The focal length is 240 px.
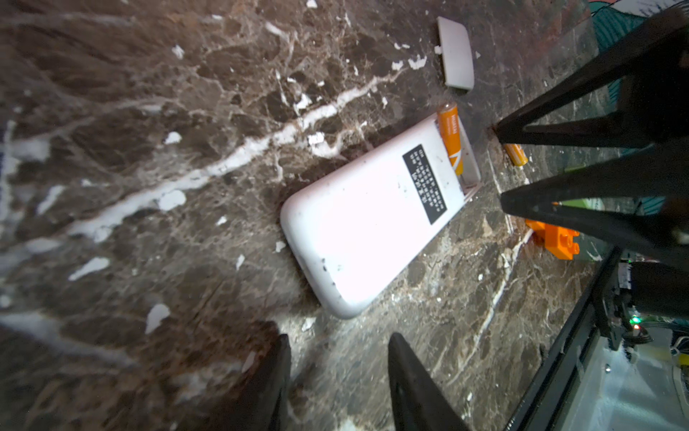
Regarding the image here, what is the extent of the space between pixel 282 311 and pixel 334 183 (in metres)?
0.054

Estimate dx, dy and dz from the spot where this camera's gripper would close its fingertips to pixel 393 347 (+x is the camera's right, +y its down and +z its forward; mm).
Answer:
(21, -4, -8)

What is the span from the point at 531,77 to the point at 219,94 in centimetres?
32.7

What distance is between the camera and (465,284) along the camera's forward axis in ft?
0.545

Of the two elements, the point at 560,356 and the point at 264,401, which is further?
the point at 560,356

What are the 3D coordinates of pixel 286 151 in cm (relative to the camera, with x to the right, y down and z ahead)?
(-2.2, -2.4, 10.8)

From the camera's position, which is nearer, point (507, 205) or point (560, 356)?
point (507, 205)

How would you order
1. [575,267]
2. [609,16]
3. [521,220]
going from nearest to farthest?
[521,220]
[575,267]
[609,16]

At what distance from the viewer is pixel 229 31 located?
10.0cm

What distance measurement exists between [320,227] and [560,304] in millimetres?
288

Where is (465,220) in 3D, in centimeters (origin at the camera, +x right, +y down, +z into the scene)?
(9.3, 0.8, 17.4)

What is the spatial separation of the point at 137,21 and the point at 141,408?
120mm

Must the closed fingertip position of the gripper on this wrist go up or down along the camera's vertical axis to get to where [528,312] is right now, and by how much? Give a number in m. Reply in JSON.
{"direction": "down", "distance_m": 0.033}

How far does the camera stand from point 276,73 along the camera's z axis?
10.9 cm

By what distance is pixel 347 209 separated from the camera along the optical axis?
9.9 centimetres

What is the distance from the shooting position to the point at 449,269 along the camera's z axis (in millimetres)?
158

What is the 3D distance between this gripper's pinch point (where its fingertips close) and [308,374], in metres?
0.020

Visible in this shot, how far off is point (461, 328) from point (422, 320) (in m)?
0.039

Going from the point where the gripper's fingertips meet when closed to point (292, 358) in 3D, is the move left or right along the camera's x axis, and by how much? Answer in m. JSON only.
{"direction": "left", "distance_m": 0.017}

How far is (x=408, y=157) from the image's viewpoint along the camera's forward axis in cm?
12.2

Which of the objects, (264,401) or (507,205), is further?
(507,205)

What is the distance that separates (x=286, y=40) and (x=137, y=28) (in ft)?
0.185

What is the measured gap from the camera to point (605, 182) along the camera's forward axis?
0.102m

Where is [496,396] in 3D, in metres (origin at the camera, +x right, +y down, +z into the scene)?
(0.114, 0.125, 0.171)

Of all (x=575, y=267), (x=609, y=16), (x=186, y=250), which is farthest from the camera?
(x=609, y=16)

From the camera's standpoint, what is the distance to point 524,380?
7.54 inches

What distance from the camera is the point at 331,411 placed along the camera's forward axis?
0.106 metres
